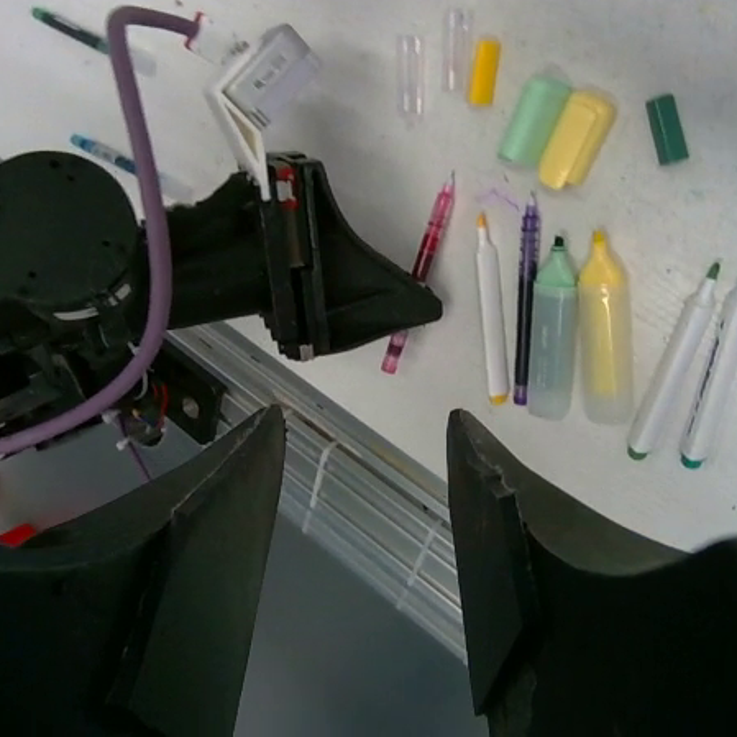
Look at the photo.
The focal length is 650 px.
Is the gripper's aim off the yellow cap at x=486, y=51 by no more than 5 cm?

no

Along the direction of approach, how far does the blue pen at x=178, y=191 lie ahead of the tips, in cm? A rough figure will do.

33 cm

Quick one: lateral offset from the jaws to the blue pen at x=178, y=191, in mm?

left by 160 mm

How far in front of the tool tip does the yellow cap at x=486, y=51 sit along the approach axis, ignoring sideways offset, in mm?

243 mm

